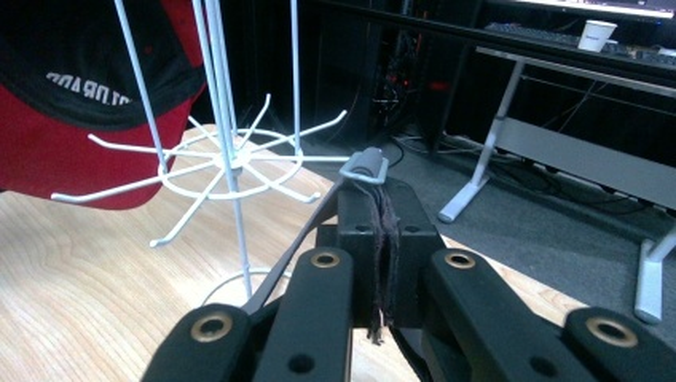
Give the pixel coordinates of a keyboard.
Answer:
(538, 34)

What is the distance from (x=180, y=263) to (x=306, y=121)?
1531 mm

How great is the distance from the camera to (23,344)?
329 mm

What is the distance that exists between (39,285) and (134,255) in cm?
9.5

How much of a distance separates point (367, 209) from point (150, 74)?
13.36 inches

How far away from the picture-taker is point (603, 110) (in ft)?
4.907

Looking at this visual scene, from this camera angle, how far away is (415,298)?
0.082 meters

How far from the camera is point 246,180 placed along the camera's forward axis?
58.7cm

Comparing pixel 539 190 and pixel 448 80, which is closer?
pixel 448 80

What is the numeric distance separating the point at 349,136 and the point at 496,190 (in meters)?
0.793

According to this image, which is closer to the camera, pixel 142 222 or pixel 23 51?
pixel 23 51

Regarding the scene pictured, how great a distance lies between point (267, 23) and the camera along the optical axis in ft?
4.938

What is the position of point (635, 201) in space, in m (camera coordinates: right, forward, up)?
(1.506, 1.739, -0.055)

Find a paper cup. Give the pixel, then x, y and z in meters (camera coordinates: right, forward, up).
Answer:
(597, 32), at (0.729, 0.966, 0.444)

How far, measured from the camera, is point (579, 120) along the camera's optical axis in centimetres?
156.0

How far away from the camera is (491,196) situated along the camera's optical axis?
168.7 cm

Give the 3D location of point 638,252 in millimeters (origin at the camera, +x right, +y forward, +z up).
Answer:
(1260, 1440, -259)

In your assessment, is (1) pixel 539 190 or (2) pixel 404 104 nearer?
(1) pixel 539 190

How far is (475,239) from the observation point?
1.419 meters
